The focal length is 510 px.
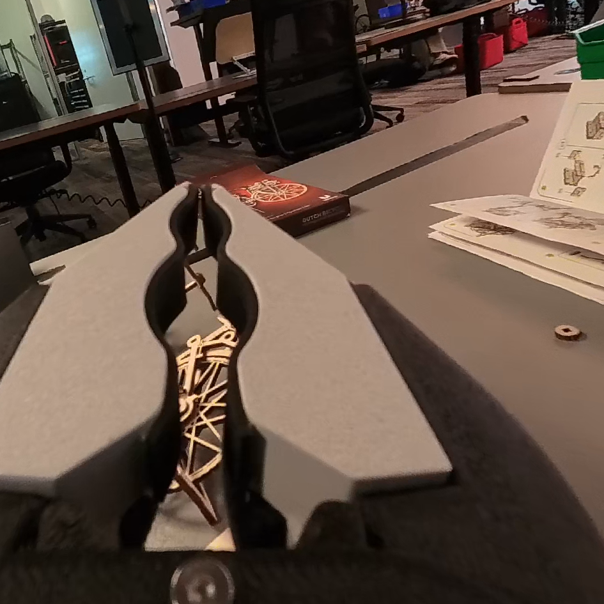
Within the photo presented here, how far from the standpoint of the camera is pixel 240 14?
2.388m

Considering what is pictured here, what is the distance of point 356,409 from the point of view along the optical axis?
7.8cm

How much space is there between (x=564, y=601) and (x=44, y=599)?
5.3 cm

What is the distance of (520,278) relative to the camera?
12.67 inches

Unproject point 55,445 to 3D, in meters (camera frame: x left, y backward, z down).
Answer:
(0.033, -0.066, 0.018)

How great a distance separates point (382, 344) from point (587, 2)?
5.095 m

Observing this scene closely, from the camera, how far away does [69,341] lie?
7.9 centimetres

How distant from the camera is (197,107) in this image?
7.547ft

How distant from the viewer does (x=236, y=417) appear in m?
0.080

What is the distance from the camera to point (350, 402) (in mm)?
79

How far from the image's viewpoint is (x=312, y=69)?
6.882 feet

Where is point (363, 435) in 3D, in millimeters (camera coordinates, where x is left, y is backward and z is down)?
(-7, -75, 17)

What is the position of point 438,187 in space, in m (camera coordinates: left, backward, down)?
(-0.116, -0.482, -0.107)

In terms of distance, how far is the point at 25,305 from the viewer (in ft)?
0.275
